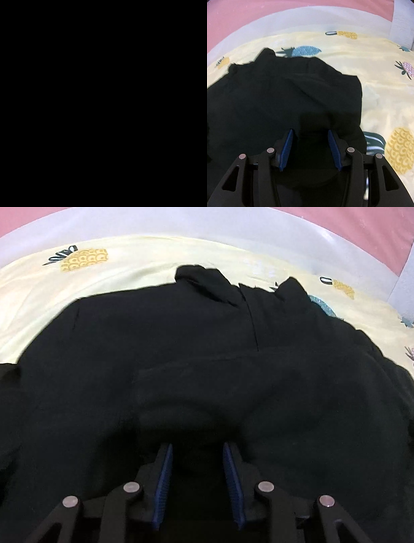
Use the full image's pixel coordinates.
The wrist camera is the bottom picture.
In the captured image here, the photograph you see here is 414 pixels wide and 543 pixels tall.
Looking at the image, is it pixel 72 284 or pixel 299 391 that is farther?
pixel 72 284

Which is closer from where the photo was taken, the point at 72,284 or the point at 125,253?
the point at 72,284

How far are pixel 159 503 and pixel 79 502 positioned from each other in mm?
34

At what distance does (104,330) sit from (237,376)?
0.13 m

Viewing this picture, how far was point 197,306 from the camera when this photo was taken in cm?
22.1

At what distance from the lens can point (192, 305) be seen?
0.725 feet

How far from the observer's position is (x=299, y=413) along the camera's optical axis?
0.16m

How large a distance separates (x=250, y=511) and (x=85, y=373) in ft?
0.55

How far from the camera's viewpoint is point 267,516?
61mm

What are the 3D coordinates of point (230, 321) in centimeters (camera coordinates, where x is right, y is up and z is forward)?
(2.5, 5.7, 21.4)

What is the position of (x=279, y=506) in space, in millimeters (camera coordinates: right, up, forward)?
(27, -47, 62)

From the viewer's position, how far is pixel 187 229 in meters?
0.44

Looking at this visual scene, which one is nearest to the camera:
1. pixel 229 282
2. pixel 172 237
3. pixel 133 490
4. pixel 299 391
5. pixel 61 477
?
pixel 133 490

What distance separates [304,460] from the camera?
142 millimetres

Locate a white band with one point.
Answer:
(165, 210)

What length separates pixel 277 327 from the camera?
0.23m

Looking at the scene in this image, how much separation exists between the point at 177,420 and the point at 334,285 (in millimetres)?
637

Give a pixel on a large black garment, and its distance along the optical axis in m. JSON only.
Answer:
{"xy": [198, 351], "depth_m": 0.183}

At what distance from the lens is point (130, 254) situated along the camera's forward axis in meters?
0.37
